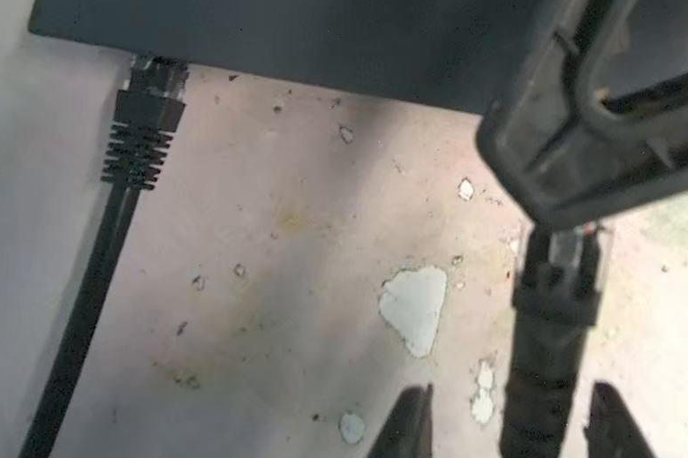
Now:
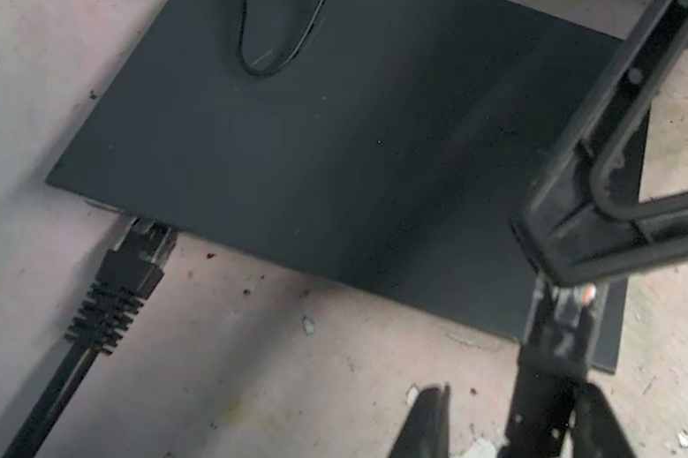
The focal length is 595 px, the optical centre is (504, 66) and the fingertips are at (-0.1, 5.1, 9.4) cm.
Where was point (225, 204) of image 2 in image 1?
[232, 27]
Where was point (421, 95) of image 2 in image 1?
out of view
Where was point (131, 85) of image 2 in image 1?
out of view
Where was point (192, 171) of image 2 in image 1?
out of view
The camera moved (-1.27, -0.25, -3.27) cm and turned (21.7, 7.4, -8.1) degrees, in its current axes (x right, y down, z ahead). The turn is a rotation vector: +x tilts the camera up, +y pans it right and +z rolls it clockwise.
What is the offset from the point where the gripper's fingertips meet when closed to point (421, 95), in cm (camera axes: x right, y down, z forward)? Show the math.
In image 1: out of view, so can't triangulate
Depth ~ 19.0 cm
Right of the camera = (x - centre x) * depth / focal length = (421 - 504) * 19.0 / 595 = -2.7 cm
Down from the camera = (y - centre y) * depth / focal length = (95 - 66) * 19.0 / 595 = 0.9 cm
From the fingertips = (right, down, depth) - fingertips = (-2.7, 0.9, 19.0) - (-0.1, 5.1, 9.4) = (-2.6, -4.2, 9.6) cm
Would closing now pinch that exact spot? no
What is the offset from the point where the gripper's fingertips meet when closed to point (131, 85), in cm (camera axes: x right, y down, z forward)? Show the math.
In image 1: out of view, so can't triangulate
Depth ~ 17.3 cm
Right of the camera = (x - centre x) * depth / focal length = (131 - 504) * 17.3 / 595 = -10.8 cm
Down from the camera = (y - centre y) * depth / focal length = (85 - 66) * 17.3 / 595 = 0.6 cm
From the fingertips = (right, down, depth) - fingertips = (-10.8, 0.6, 17.3) - (-0.1, 5.1, 9.4) = (-10.7, -4.5, 7.9) cm
Would closing now pinch that exact spot? no
